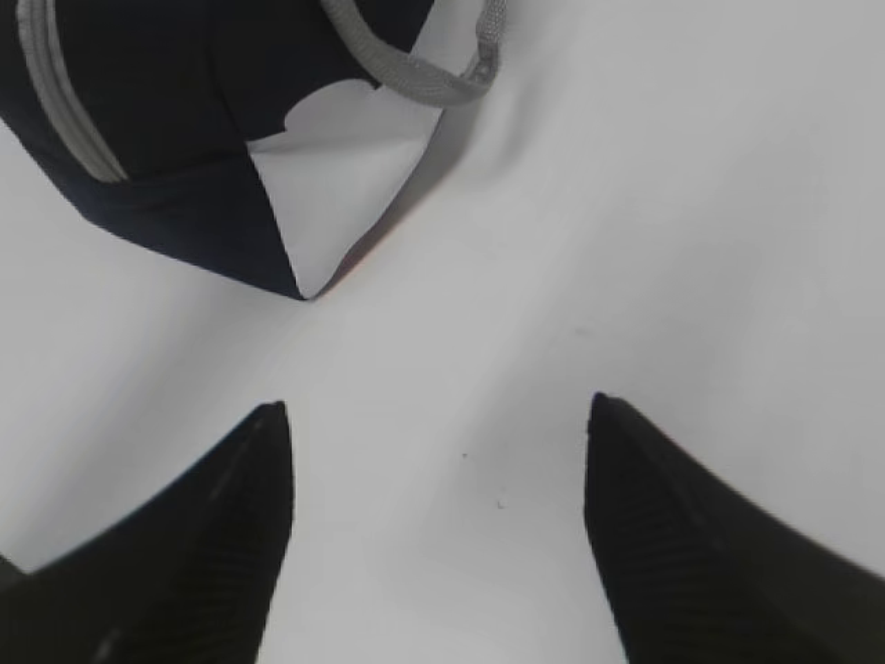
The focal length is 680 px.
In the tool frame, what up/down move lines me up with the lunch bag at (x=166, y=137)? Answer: up by 2.5 cm
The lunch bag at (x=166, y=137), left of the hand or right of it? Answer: left
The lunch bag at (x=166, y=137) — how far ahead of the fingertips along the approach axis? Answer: 16.2 cm
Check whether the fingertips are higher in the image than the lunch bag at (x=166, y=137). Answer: no
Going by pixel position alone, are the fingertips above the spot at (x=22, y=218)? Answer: no
